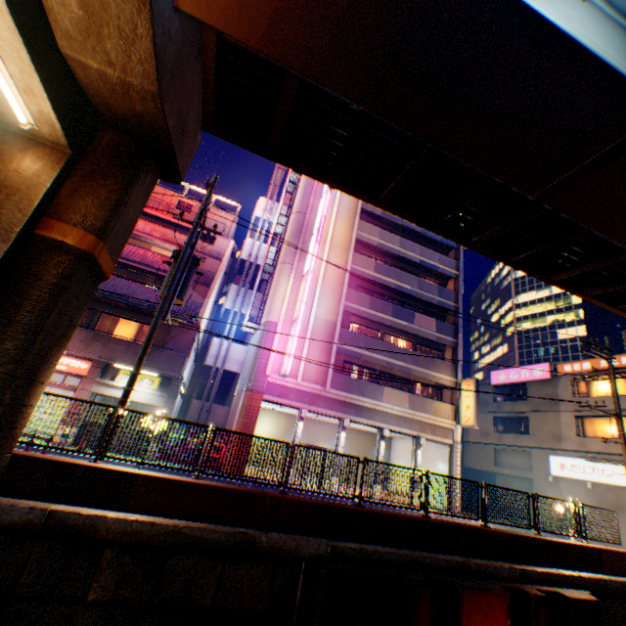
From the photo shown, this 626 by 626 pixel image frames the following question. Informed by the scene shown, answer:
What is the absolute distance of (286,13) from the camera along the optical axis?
4461 mm

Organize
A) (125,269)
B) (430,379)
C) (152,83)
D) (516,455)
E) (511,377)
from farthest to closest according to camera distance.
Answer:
1. (511,377)
2. (516,455)
3. (430,379)
4. (125,269)
5. (152,83)

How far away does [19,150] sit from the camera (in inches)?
215

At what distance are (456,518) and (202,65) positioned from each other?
79.0 feet

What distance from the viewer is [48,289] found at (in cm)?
535

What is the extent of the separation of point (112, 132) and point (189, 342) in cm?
1250

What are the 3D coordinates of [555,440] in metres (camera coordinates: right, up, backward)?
(19.71, -10.39, -25.48)

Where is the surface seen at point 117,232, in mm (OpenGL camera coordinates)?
(-4062, 1680, -6516)

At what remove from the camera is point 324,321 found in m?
21.6

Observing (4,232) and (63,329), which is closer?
(4,232)

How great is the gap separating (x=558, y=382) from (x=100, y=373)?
33652 millimetres

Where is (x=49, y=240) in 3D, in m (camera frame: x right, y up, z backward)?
(-4.65, 1.29, -5.52)

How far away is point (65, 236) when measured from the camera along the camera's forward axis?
18.4 ft

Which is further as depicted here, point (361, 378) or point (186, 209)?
point (186, 209)

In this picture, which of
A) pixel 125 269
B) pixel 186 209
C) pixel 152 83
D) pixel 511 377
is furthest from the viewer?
pixel 511 377

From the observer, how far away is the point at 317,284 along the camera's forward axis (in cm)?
2198

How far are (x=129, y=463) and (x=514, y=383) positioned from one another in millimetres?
32302

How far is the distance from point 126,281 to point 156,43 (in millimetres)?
16316

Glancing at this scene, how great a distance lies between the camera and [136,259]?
1988 centimetres

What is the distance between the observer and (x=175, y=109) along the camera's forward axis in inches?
232

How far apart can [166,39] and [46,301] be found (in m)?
4.57

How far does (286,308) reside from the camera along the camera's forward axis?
2056cm
